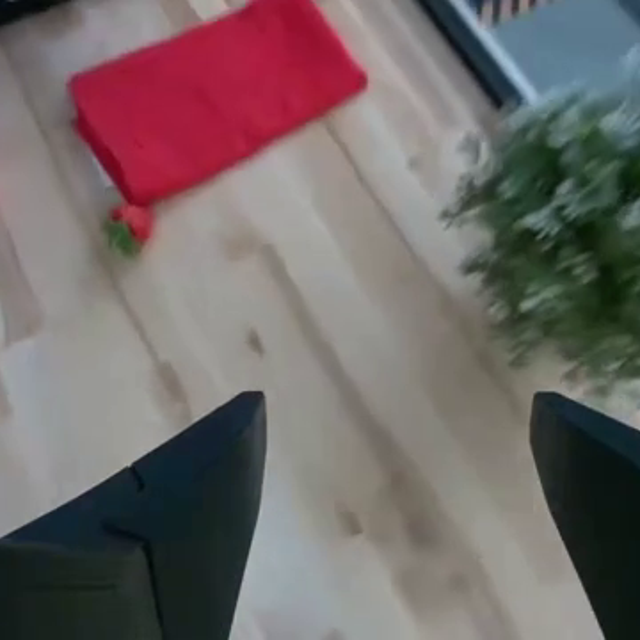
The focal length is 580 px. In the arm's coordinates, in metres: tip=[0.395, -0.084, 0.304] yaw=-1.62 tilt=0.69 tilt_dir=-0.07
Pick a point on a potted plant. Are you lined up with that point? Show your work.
Potted plant: pixel (637, 192)
Spot straight below the gripper: (366, 493)
Offset right in the image ≈ 0.116 m
Offset up in the image ≈ 0.120 m
Image right, in the arm's axes = (cos(yaw), sin(yaw)) = (cos(-1.62), sin(-1.62)) = (-0.049, -0.999)
Image up, in the arm's axes = (-sin(yaw), cos(yaw)) = (0.999, -0.049)
Move = offset right × image right + offset up × image up = 0.116 × (-0.049, -0.999) + 0.120 × (0.999, -0.049) = (0.114, -0.122) m
Target = tip + move = (0.395, -0.084) + (0.114, -0.122) = (0.509, -0.206) m
Distance to move = √(0.114² + (-0.122)²) = 0.167 m
Lined up (within 0.02 m)? 0.167 ≥ 0.02, so no
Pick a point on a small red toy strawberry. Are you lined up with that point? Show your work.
Small red toy strawberry: pixel (127, 228)
Spot straight below the gripper: (366, 493)
Offset right in the image ≈ -0.176 m
Offset up in the image ≈ 0.186 m
Image right, in the arm's axes = (cos(yaw), sin(yaw)) = (cos(-1.62), sin(-1.62)) = (-0.049, -0.999)
Image up, in the arm's axes = (-sin(yaw), cos(yaw)) = (0.999, -0.049)
Move = offset right × image right + offset up × image up = -0.176 × (-0.049, -0.999) + 0.186 × (0.999, -0.049) = (0.194, 0.167) m
Target = tip + move = (0.395, -0.084) + (0.194, 0.167) = (0.589, 0.083) m
Distance to move = √(0.194² + 0.167²) = 0.256 m
Lined up (within 0.02 m)? 0.256 ≥ 0.02, so no
